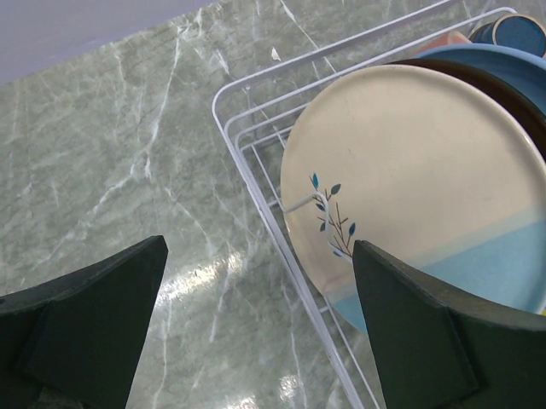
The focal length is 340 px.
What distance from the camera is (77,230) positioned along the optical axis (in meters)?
0.331

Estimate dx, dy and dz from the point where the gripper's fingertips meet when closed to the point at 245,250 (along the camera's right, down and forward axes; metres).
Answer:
(-0.021, 0.027, 0.187)

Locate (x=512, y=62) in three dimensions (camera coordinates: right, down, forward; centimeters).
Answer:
(12.9, -7.7, 17.7)

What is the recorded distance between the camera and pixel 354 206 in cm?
26.0

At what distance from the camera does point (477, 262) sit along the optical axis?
0.198 m

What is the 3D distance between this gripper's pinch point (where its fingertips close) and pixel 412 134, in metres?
0.128

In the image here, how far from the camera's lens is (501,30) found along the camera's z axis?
275 millimetres

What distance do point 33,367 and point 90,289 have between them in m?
0.023

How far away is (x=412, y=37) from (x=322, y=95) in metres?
0.222

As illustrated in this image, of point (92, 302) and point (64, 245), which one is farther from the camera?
point (64, 245)

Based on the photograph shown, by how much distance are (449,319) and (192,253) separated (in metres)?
0.289

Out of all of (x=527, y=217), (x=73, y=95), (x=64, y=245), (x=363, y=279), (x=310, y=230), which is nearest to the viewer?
(x=363, y=279)

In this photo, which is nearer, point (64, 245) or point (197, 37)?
point (64, 245)

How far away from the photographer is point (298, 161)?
11.50 inches

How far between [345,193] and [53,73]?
338 mm

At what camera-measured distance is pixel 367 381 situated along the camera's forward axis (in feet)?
1.053

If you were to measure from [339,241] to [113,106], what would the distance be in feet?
0.901

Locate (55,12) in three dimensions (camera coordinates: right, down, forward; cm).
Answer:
(-21.1, -19.0, 32.2)

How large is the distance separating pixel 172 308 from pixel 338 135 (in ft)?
0.733

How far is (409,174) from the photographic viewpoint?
0.713 ft

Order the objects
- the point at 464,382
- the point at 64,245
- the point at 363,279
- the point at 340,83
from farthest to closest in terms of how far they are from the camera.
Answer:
the point at 64,245, the point at 340,83, the point at 363,279, the point at 464,382

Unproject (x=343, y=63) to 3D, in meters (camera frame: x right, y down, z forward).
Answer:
(0.081, -0.163, 0.378)

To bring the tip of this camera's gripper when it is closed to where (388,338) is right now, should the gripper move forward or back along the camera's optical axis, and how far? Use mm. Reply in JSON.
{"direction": "back", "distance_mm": 43}

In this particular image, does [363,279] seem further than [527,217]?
No

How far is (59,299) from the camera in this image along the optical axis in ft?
0.258

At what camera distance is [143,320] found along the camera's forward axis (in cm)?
12.6

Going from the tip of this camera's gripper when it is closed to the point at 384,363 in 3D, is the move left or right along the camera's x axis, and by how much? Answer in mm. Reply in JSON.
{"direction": "right", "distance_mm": 43}
